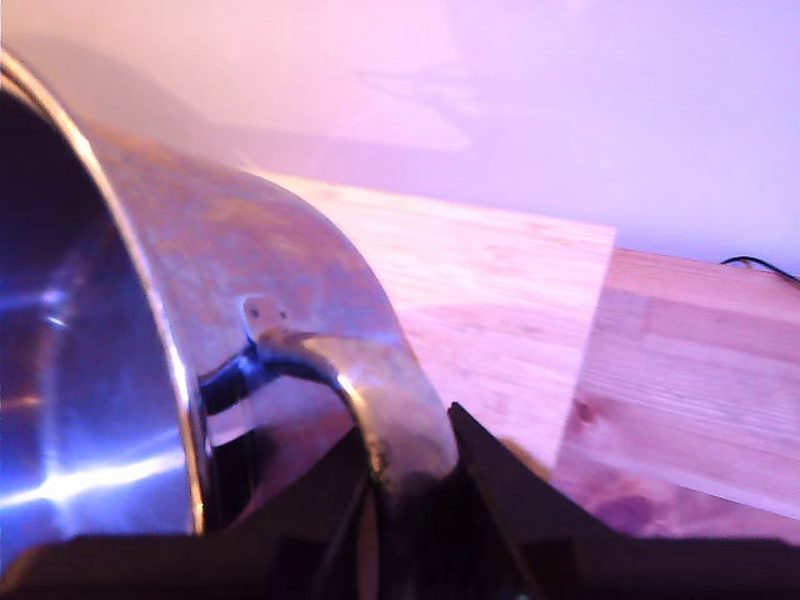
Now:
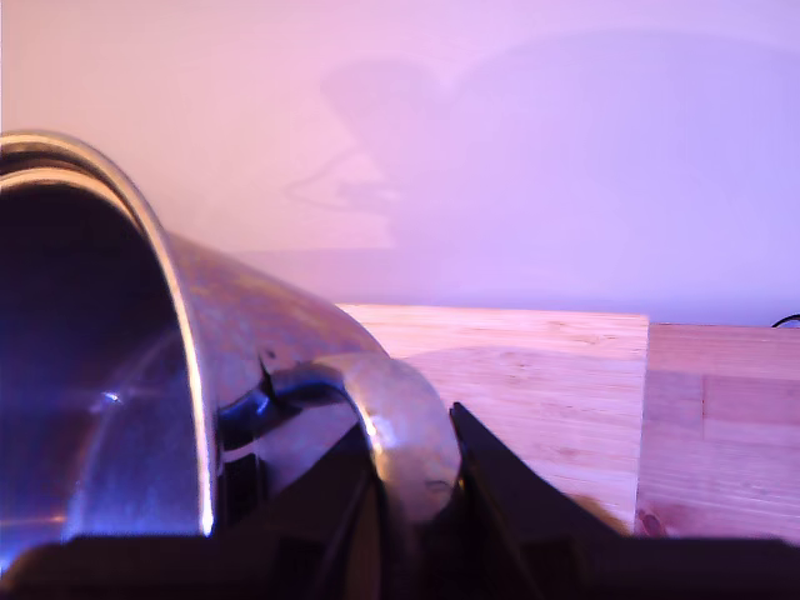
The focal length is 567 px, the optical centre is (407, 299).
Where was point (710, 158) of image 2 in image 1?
[697, 99]
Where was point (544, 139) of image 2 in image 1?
[553, 57]
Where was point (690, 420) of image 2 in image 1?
[632, 333]
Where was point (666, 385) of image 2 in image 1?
[617, 302]
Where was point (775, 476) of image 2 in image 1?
[693, 385]
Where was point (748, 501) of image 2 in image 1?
[666, 402]
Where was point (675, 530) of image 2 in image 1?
[603, 418]
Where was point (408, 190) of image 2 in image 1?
[417, 88]
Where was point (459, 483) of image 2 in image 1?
on the gripper
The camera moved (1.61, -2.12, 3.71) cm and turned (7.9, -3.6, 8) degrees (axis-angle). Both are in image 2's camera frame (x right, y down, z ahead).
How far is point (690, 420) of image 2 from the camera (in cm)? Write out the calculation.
Same point in image 1: (632, 333)
Lens distortion: small
Without the rotation = (632, 333) rotated by (-7.9, 3.6, -8) degrees = (686, 379)
Parallax in y = 379 − 420 = -41 px
Pixels from centre = 379 − 299 = 80 px
Depth = (focal length × move down − pixels from centre × move ahead) / parallax = (567 × (-2.12) − 80 × 3.71) / (-41) = (-1202.04 − 296.8) / (-41) = -1498.84 / (-41) = 36.6 cm
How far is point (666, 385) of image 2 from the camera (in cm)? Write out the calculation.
Same point in image 1: (617, 302)
Lens distortion: small
Without the rotation = (617, 302) rotated by (-7.9, 3.6, -8) degrees = (664, 349)
Parallax in y = 349 − 385 = -36 px
Pixels from centre = 349 − 299 = 50 px
Depth = (focal length × move down − pixels from centre × move ahead) / parallax = (567 × (-2.12) − 50 × 3.71) / (-36) = (-1202.04 − 185.5) / (-36) = -1387.54 / (-36) = 38.5 cm
